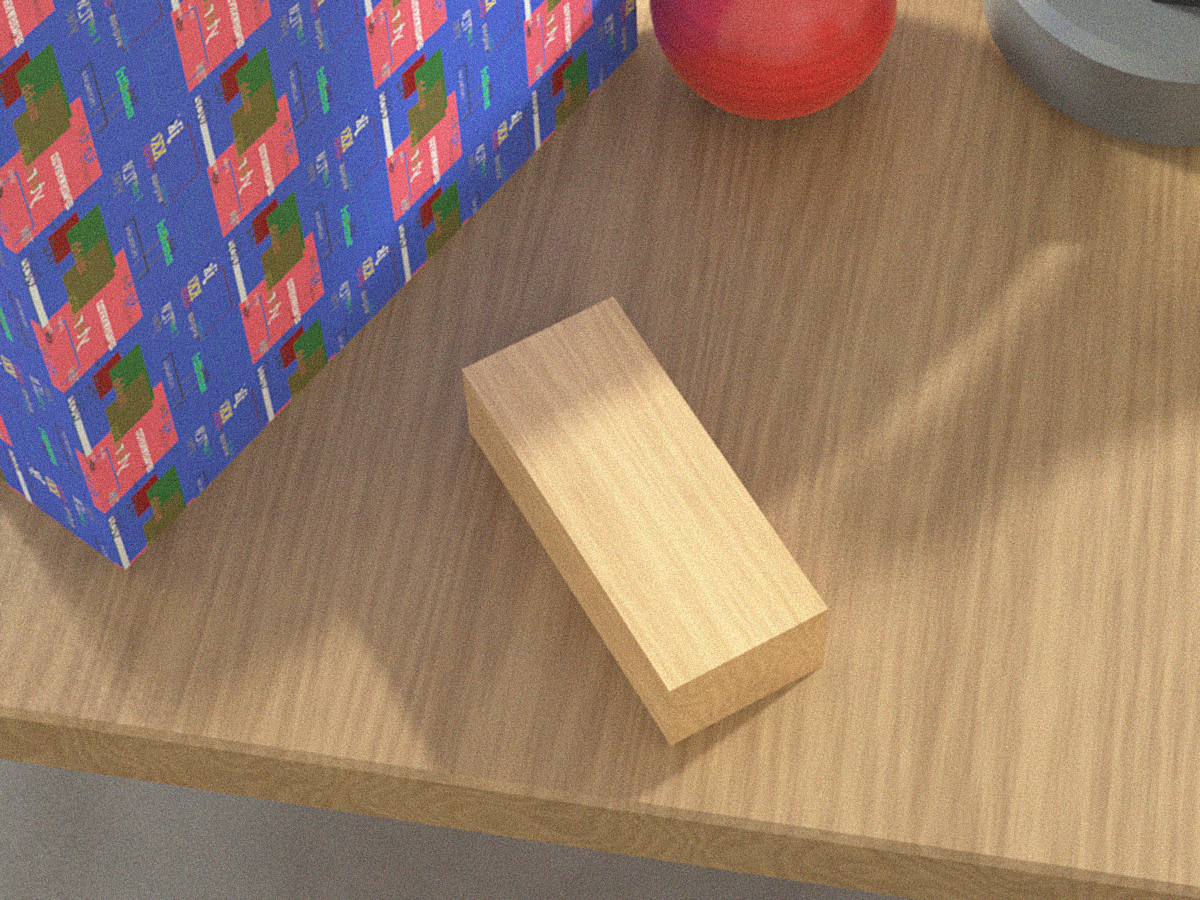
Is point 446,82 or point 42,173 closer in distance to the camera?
point 42,173

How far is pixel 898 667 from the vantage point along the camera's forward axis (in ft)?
2.388

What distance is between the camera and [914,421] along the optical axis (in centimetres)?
76.4

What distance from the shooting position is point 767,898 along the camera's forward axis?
5.007 feet

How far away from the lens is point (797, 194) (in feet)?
2.633

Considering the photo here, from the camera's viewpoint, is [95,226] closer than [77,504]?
Yes

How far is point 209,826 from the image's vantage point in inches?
61.26

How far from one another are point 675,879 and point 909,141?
78.5 centimetres

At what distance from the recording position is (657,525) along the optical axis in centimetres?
71.7

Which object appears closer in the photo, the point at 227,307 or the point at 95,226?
the point at 95,226

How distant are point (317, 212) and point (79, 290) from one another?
0.087m

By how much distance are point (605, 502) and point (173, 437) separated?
0.352ft

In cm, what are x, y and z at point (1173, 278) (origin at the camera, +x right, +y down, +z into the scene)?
(15.1, -4.5, 78.5)

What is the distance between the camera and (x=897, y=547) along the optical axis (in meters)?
0.745

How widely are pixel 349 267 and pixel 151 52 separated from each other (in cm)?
13.7

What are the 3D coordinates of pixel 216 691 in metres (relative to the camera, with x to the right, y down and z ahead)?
(-0.094, 0.059, 0.730)

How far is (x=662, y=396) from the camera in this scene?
0.736 metres

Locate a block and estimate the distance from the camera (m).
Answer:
[645,520], 0.718 m
